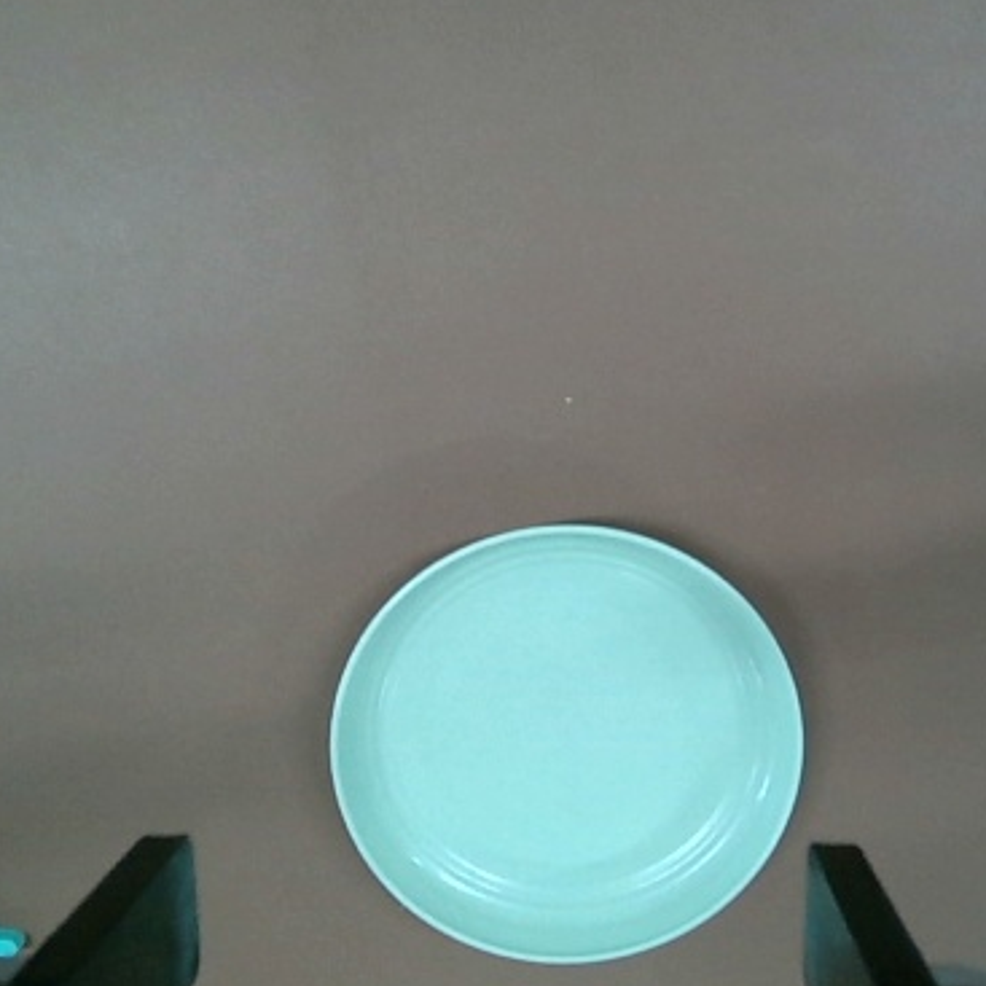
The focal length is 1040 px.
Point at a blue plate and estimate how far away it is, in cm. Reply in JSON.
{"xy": [568, 737], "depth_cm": 45.6}
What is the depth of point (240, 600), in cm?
44.6
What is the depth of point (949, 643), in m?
0.451
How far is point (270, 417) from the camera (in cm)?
42.9
